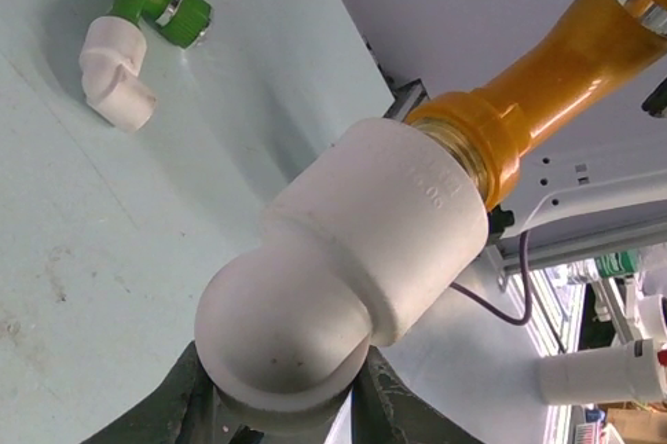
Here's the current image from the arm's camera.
Input: What would a ruler say the white elbow fitting at (377, 223) is, lengthwise?
Output: Around 2.4 inches, longest side.
Input: How far should the jaws open to grab the white elbow fitting at (377, 223)?
Output: It measures about 1.3 inches.
Input: Pick the farther one: the green faucet or the white elbow fitting at (377, 223).
Output: That's the green faucet.
